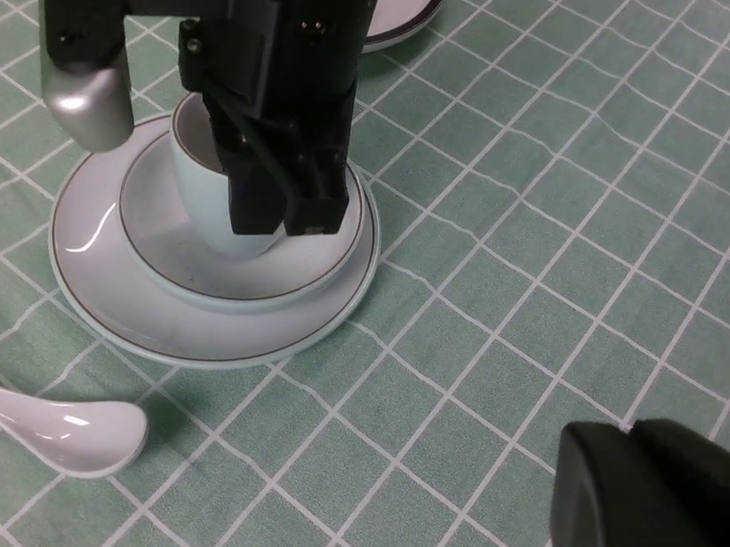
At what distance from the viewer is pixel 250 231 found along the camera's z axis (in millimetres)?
372

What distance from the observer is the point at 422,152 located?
51.1cm

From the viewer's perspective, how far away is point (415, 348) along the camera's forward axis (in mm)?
425

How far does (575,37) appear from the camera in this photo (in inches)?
23.53

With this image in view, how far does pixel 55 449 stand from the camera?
1.182 feet

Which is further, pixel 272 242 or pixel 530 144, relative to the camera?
pixel 530 144

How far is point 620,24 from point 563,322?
284 millimetres

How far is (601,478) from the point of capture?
100mm

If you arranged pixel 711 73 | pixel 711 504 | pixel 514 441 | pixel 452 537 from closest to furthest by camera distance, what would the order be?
pixel 711 504 < pixel 452 537 < pixel 514 441 < pixel 711 73

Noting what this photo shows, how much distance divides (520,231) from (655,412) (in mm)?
129

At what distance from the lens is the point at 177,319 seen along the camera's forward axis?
0.404m

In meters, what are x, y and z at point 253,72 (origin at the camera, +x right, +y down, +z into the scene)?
(-0.040, -0.073, 0.281)

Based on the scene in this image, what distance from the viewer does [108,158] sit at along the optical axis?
1.467 feet

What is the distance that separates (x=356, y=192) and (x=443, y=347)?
0.100 m

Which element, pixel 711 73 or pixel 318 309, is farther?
pixel 711 73

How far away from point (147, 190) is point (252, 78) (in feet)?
0.514

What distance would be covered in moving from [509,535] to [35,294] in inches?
10.65

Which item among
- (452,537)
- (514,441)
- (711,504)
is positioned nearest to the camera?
(711,504)

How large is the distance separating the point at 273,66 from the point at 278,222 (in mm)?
105

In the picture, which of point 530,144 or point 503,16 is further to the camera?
point 503,16

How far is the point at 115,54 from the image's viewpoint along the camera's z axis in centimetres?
24.5

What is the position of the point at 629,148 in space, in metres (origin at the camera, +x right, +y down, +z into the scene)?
(0.175, -0.083, 0.536)

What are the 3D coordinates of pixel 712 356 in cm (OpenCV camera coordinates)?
(19.2, 4.6, 45.0)
